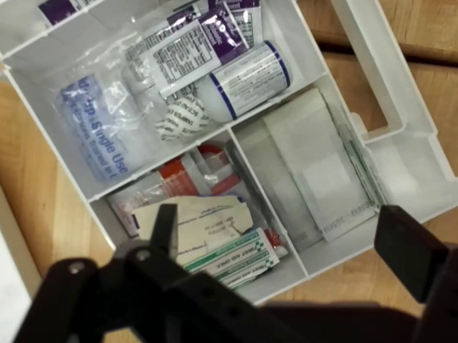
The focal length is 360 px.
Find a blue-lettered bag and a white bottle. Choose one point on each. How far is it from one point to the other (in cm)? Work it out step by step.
Blue-lettered bag: pixel (99, 132), depth ≈ 23.3 cm
White bottle: pixel (250, 82), depth ≈ 21.2 cm
Difference across the image ≈ 9.8 cm
Depth difference = 23.3 − 21.2 = 2.1 cm
Distance = √(difference across the image² + depth difference²) = √(9.8² + 2.1²) = 10.0 cm
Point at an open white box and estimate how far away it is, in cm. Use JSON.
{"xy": [400, 173], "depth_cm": 24.6}
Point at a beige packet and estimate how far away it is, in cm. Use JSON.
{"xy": [211, 218], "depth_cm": 22.4}
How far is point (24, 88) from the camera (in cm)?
21.6
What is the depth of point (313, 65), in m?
0.212
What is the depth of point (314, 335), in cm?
8.0
